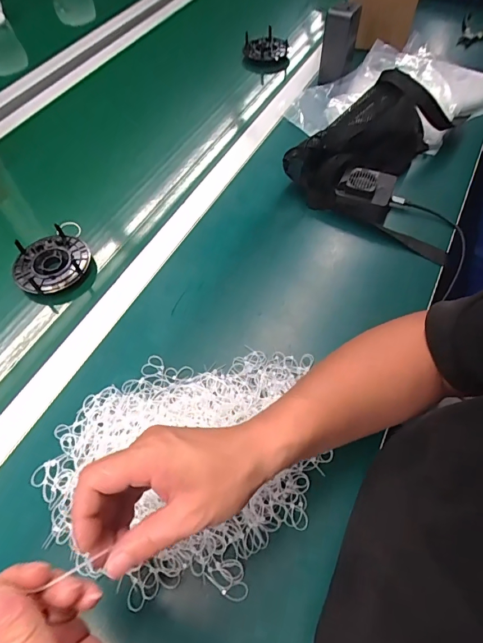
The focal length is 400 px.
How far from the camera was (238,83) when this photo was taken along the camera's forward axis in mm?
817

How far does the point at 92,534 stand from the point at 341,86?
0.774 meters

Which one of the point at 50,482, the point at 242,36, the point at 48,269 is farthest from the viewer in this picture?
the point at 242,36

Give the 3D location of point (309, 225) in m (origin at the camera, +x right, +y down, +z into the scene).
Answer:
(0.101, -0.144, 0.593)

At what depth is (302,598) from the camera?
13.95 inches

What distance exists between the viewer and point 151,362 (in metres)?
0.473

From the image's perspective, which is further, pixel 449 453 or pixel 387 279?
pixel 387 279

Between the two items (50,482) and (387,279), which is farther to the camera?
(387,279)

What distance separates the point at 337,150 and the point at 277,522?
20.22 inches

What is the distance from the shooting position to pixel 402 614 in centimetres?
25.3

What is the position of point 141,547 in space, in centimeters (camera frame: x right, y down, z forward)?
(-6.4, 14.4, 25.2)

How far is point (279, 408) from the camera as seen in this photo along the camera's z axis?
31.4cm

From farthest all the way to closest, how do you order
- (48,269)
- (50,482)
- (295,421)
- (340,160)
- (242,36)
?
(242,36)
(340,160)
(48,269)
(50,482)
(295,421)

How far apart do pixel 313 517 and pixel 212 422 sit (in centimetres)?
13.5

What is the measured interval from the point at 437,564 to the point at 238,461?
137 mm

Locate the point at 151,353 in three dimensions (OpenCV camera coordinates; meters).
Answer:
(-0.108, 0.039, 0.479)

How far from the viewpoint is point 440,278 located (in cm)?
53.6

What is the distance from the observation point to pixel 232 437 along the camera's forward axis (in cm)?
28.9

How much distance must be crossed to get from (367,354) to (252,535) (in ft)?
0.661

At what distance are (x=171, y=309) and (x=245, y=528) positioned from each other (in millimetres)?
265

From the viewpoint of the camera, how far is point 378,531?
1.034 feet

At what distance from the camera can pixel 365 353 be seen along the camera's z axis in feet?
1.186

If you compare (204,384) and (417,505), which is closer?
(417,505)
